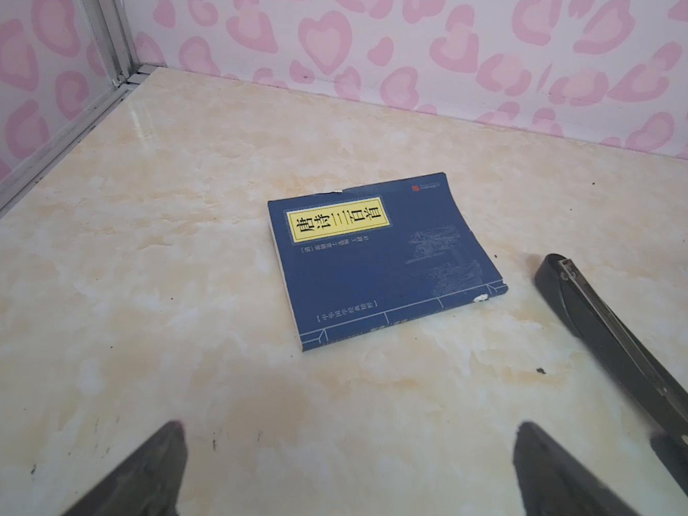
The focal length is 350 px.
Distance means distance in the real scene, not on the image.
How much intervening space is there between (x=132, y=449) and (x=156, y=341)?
0.212 feet

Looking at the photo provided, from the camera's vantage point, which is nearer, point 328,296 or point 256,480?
point 256,480

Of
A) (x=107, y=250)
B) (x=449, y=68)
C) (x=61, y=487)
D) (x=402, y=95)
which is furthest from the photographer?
(x=402, y=95)

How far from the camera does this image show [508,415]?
0.244 meters

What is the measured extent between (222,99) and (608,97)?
20.97 inches

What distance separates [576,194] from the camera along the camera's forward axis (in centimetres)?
40.9

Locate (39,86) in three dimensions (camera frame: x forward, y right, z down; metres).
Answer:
(0.399, -0.355, -0.188)

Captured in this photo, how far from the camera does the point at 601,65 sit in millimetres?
449

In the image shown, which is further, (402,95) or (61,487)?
(402,95)

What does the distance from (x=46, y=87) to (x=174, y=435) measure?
0.502 metres

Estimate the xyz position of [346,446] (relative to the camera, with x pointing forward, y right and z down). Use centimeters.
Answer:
(22.1, 0.2, 11.0)

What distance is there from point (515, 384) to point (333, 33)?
0.443 meters

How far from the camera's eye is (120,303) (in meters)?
0.261

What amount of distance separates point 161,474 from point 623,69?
24.54 inches

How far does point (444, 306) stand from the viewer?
11.09 inches

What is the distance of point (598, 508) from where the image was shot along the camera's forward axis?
0.213 ft

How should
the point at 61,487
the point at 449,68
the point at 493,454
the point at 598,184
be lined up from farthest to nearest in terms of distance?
the point at 449,68
the point at 598,184
the point at 493,454
the point at 61,487

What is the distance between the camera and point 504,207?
0.379 m

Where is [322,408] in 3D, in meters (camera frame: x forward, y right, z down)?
(0.233, -0.015, 0.092)

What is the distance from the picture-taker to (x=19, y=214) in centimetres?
29.7

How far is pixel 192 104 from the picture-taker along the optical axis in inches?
16.95

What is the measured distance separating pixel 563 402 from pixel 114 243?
37.0 cm
